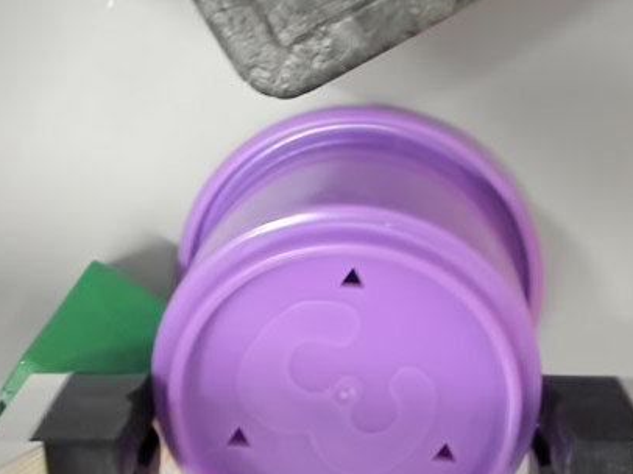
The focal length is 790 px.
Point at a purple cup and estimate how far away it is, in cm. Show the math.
Location: (346, 359)
Endpoints: (161, 328), (535, 333)
Apparent span = sqrt((535 - 161)^2 + (333 - 328)^2) = 374 px
True span: about 4.8 cm
Distance from the camera = focal length * true span / apparent span = 790 * 4.8 / 374 = 10.1 cm
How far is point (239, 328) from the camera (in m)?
0.10
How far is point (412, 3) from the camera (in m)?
0.09
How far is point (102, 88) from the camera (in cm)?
11.8
